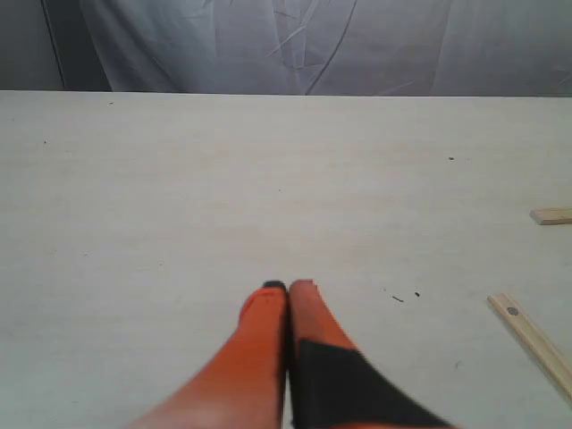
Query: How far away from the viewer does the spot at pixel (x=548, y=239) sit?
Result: 41.7 cm
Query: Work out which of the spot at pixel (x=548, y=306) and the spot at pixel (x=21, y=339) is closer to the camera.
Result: the spot at pixel (x=21, y=339)
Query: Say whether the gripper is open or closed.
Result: Closed
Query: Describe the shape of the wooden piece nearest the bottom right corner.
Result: Long, narrow and straight
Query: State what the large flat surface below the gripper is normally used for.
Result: Working or placing things on
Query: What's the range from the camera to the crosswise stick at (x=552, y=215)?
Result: 44.1 cm
